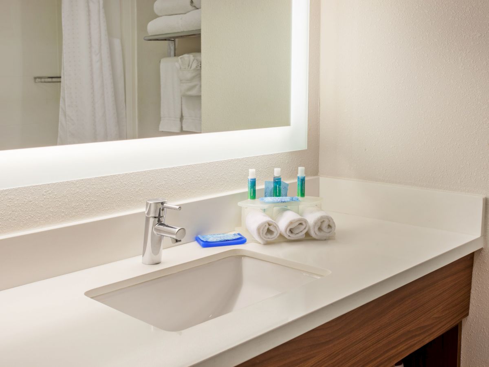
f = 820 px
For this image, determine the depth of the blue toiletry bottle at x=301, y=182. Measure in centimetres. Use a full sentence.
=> Looking through the camera, the blue toiletry bottle at x=301, y=182 is about 227.7 cm away.
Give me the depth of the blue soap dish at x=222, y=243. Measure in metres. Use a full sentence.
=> The camera sees the blue soap dish at x=222, y=243 at a depth of 2.099 m.
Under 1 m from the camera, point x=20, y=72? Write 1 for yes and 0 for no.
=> 0
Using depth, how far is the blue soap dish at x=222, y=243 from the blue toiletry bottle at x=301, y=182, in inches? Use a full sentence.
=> In the real scene, the blue soap dish at x=222, y=243 and the blue toiletry bottle at x=301, y=182 are separated by 12.5 in, point to point.
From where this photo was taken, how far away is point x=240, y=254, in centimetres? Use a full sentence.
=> Point x=240, y=254 has a depth from the camera of 208.6 cm.
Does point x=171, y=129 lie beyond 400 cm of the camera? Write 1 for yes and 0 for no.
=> 0
